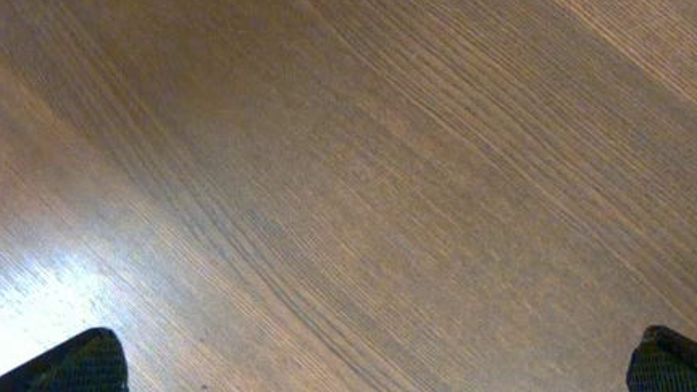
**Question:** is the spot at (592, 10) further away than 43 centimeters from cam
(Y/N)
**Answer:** N

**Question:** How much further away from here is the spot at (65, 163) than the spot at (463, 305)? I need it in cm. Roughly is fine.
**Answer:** 6 centimeters

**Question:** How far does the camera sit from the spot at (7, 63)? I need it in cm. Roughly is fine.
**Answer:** 41 centimeters

